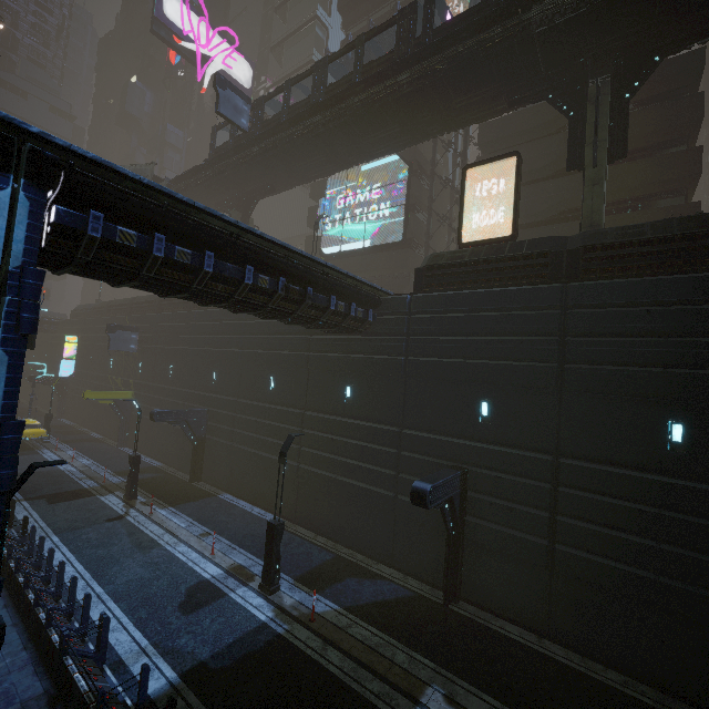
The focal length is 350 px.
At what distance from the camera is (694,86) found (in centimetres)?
2030

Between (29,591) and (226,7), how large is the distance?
90.0 meters

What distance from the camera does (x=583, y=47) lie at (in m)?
15.4

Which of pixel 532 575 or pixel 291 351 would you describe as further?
pixel 291 351

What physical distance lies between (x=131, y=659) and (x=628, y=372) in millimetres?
16495

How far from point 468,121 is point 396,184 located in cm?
973

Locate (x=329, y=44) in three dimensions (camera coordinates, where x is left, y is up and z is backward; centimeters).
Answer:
(332, 4127, -4725)

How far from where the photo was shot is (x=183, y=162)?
205 ft

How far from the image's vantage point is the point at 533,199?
2331 centimetres

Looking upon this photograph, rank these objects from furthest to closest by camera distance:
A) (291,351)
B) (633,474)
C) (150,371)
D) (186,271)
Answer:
(150,371)
(291,351)
(633,474)
(186,271)

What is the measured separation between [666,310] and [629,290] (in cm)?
111

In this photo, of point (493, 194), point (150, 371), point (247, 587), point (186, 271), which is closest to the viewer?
point (186, 271)

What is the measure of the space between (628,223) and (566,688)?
71.9 feet

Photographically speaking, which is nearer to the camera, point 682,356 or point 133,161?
point 682,356

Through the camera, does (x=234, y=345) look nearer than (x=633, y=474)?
No

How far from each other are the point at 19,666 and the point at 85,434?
3130 cm

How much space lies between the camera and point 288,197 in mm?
45031

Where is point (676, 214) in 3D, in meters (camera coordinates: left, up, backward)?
(-17.21, 7.49, -18.95)

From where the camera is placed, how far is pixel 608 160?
597 inches

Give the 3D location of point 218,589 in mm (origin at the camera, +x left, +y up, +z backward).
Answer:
(4902, -8503, -12805)

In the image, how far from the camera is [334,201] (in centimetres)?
3366

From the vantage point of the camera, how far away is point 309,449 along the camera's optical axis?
1867 cm

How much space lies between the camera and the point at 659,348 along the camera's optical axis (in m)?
10.6
